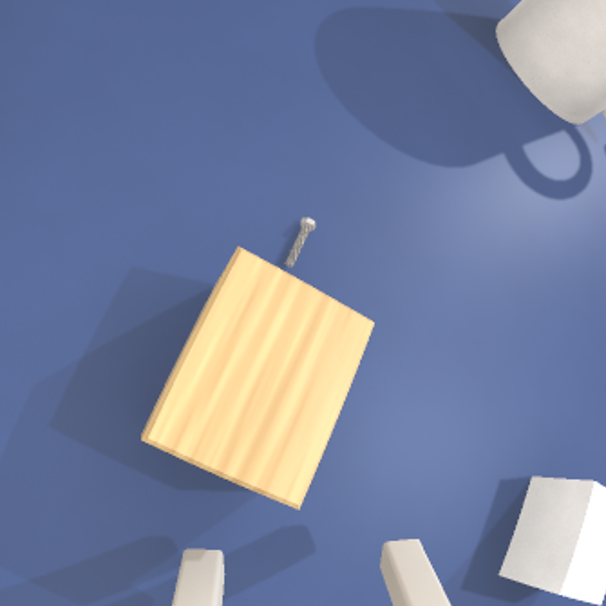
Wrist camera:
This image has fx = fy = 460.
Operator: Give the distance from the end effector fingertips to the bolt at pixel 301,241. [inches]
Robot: That's about 3.9in.
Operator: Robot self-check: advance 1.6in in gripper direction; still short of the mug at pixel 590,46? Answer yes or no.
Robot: yes
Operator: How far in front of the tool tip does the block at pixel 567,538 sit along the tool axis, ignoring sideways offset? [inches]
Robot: About 0.5in, forward only.
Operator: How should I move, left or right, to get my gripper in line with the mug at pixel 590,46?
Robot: Going by the photo, right.
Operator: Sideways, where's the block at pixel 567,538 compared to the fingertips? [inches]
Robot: Maybe 4.1in right.
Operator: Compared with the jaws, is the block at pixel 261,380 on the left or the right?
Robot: Left, as far as I can tell.
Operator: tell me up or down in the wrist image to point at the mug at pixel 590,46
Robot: In the picture, up.
